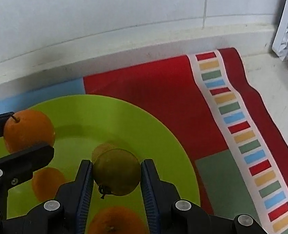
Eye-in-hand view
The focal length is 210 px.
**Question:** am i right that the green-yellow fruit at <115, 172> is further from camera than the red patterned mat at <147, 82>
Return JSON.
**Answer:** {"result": false}

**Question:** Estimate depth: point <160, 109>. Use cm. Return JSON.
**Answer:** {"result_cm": 21.9}

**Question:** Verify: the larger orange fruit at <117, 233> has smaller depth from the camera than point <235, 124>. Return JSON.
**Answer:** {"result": true}

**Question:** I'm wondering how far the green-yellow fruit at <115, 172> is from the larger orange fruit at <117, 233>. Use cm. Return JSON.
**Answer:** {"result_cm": 4.9}

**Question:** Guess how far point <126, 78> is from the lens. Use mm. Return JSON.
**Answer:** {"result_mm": 232}

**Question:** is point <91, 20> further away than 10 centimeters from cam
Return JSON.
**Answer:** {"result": true}

